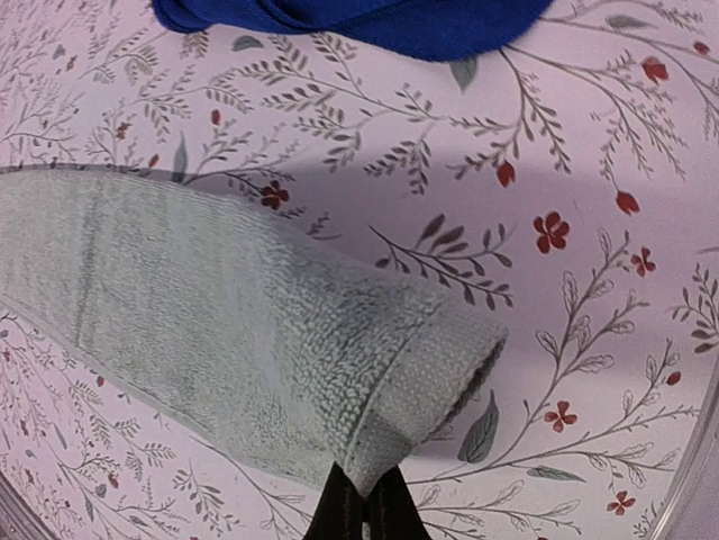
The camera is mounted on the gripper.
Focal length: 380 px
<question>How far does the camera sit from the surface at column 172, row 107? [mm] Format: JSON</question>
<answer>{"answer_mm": 202}</answer>
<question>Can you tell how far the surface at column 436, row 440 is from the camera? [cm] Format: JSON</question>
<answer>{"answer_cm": 15.5}</answer>
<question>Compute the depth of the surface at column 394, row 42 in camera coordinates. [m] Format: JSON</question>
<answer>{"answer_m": 0.163}</answer>
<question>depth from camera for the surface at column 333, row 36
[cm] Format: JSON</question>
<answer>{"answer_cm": 17.5}</answer>
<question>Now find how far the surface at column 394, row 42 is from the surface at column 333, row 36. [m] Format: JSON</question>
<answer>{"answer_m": 0.035}</answer>
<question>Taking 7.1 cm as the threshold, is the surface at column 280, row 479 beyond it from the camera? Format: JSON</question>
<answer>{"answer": true}</answer>
